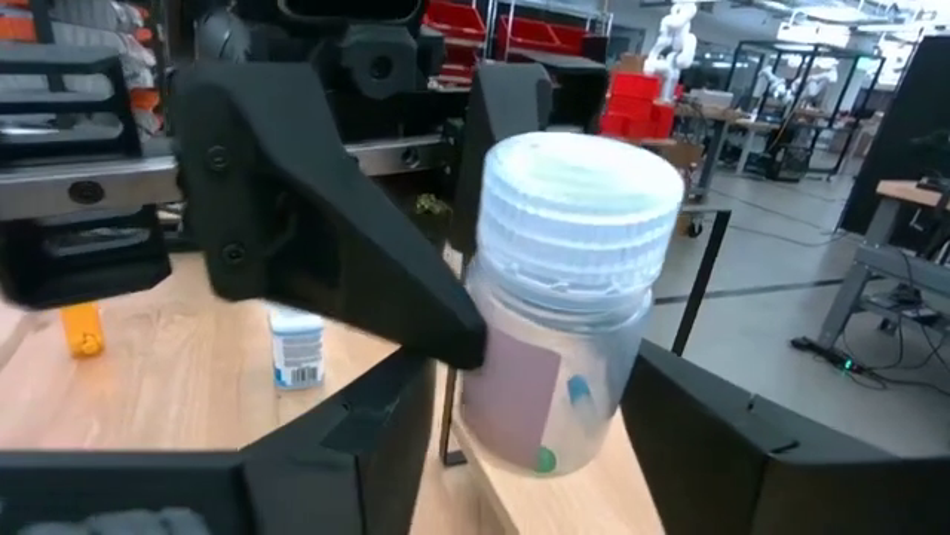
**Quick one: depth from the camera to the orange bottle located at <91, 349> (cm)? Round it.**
About 38 cm.

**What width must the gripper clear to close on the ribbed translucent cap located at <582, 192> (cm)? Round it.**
The ribbed translucent cap located at <582, 192>: about 3 cm.

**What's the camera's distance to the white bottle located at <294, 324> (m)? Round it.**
I'd say 0.36 m.

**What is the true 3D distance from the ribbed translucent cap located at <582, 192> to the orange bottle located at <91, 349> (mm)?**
Looks like 458 mm.

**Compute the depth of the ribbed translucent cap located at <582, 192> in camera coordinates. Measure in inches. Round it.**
3 in.

